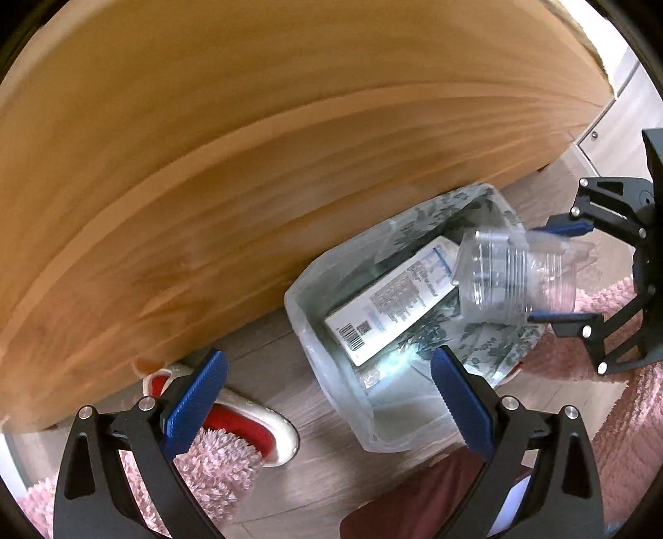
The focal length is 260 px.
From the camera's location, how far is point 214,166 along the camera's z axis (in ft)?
0.27

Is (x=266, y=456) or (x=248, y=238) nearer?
(x=248, y=238)

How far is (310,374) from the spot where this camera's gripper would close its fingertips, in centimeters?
27.8

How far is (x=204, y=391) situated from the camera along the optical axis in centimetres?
8.4

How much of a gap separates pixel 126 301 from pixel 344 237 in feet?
0.58

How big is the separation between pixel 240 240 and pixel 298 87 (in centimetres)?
9.2

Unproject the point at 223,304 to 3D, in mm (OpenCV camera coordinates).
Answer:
(-96, 24, 221)

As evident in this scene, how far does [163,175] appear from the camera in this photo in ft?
0.24

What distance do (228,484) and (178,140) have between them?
1.066ft

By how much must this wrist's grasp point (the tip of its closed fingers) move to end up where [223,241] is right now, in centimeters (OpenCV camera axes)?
(-5.7, -5.5, 0.1)

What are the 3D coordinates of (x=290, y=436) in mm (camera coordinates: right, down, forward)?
(-58, 245, 339)

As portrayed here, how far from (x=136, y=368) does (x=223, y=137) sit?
1.084 feet

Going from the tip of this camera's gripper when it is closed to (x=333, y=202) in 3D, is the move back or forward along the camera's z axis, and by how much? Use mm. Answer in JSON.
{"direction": "forward", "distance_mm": 25}

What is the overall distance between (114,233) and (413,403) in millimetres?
303

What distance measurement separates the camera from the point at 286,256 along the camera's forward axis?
0.640 ft

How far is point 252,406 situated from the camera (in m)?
0.34

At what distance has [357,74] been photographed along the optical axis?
7.4cm

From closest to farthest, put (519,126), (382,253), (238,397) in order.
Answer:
(519,126) → (382,253) → (238,397)

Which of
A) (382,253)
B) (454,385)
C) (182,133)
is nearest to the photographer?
(182,133)

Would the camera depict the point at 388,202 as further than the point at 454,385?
Yes

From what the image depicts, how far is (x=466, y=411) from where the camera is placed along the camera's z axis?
0.07 meters

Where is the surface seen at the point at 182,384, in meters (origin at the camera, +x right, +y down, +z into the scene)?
(-0.054, 0.039, 0.078)

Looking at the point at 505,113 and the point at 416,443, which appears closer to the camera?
the point at 505,113

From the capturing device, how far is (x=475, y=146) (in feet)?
0.57

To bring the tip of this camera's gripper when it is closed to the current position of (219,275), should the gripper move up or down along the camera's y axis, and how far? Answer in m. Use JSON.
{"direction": "up", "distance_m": 0.037}

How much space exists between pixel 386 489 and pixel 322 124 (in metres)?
0.51

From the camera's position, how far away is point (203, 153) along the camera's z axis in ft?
0.25
